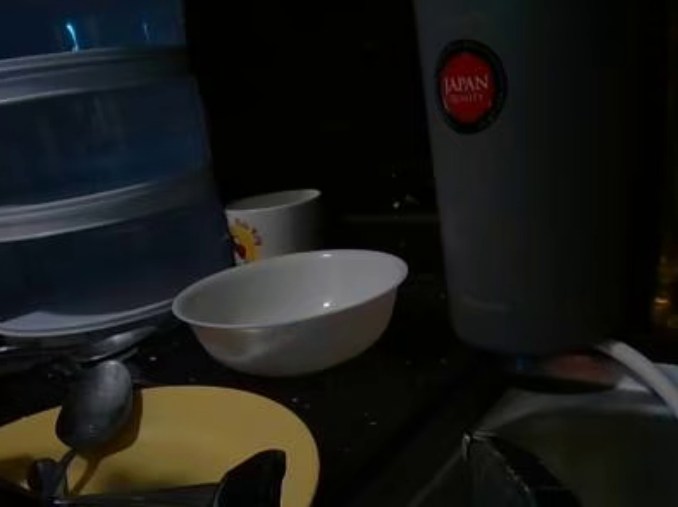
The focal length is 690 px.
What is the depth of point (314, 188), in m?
0.652
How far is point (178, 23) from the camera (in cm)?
56.8
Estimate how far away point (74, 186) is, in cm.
55.2
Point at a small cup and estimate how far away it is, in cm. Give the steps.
Location: (272, 224)
Opposite edges: (231, 232), (321, 216)
Span in the image = √((321 - 231)² + (232 - 216)²) = 91 px
Physical span ≈ 7.7 cm
Depth = focal length × physical span / span in the image = 690 × 7.7 / 91 = 58.4 cm
